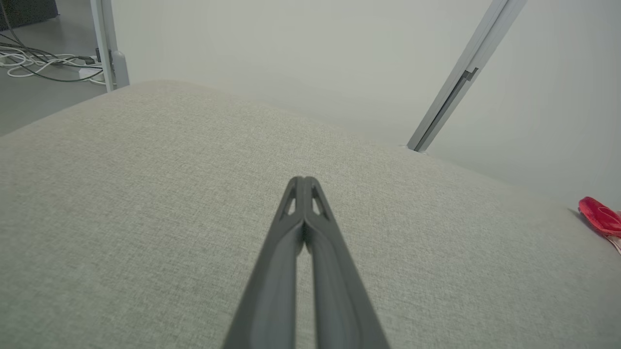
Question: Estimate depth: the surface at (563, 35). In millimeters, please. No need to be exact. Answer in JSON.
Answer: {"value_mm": 522}

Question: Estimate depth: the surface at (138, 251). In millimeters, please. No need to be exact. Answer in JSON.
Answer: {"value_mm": 174}

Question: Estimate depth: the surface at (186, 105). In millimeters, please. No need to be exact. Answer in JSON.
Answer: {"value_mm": 362}

